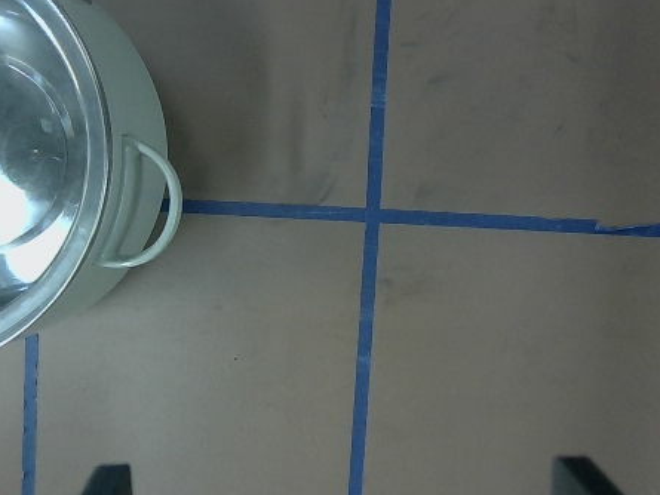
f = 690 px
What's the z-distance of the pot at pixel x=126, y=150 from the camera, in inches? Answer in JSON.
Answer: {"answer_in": 13.9}
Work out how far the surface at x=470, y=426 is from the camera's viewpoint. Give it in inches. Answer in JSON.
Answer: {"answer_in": 19.6}
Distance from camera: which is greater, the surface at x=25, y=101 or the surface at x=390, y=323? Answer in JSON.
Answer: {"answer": "surface at x=390, y=323"}
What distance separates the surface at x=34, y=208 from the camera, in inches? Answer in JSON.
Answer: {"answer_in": 14.9}
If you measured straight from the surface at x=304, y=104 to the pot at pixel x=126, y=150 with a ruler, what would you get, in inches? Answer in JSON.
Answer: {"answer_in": 6.2}
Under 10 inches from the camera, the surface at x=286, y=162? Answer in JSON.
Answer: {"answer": false}
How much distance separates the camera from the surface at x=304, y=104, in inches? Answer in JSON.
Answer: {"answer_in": 18.6}
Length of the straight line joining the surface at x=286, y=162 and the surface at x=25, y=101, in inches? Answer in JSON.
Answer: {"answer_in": 7.0}
